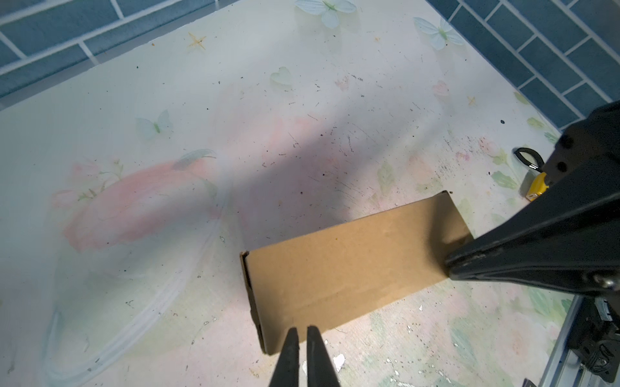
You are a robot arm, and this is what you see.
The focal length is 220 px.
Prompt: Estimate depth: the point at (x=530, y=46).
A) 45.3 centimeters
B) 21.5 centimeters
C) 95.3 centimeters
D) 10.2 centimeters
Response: A

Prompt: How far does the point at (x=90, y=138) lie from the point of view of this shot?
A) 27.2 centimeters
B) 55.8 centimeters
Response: A

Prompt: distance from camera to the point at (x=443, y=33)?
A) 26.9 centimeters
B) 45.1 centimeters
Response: B

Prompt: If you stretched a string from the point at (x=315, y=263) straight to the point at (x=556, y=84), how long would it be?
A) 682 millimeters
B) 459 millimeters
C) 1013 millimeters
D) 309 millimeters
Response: A

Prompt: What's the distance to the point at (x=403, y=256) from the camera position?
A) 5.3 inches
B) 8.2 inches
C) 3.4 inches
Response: A

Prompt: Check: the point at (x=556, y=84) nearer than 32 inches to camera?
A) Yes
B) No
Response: A

